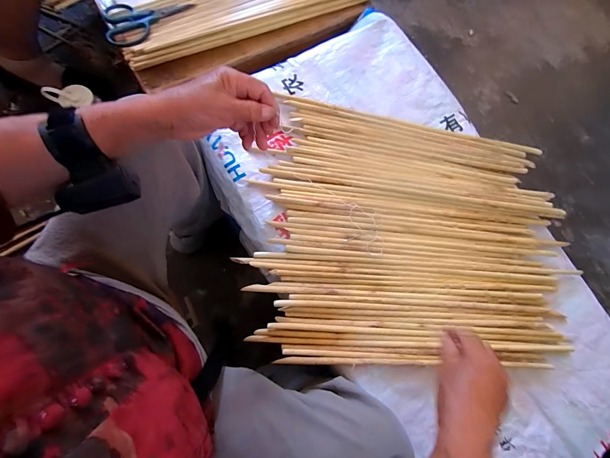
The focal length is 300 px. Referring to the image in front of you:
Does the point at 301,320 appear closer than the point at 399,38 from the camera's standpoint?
Yes

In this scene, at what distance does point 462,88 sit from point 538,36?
323 mm

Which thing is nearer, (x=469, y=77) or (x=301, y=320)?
(x=301, y=320)

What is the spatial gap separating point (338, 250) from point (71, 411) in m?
0.369

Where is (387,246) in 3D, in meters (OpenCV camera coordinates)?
(0.138, 0.029, 0.499)

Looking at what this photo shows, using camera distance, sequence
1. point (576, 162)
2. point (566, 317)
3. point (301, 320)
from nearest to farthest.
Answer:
1. point (301, 320)
2. point (566, 317)
3. point (576, 162)

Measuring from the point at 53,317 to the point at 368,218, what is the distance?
0.417 meters

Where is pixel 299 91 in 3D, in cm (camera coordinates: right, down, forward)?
(-0.9, -25.3, 55.2)

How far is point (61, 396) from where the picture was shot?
0.189m

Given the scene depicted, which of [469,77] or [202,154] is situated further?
[469,77]

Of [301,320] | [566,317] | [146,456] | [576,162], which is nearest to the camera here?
[146,456]

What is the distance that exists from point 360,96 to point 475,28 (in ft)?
2.395

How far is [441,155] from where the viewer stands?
544 mm

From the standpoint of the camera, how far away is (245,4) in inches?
24.57

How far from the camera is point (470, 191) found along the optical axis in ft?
1.736

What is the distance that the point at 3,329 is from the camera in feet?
0.622

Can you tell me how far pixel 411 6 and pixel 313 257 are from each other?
3.143 ft

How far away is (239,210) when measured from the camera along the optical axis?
513 mm

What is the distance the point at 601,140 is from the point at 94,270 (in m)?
1.357

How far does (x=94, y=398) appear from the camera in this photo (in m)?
0.210

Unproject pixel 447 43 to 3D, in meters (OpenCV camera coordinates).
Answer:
(0.460, -0.597, 0.967)

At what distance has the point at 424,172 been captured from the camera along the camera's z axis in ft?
1.744

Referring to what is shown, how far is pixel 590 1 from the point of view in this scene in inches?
39.37
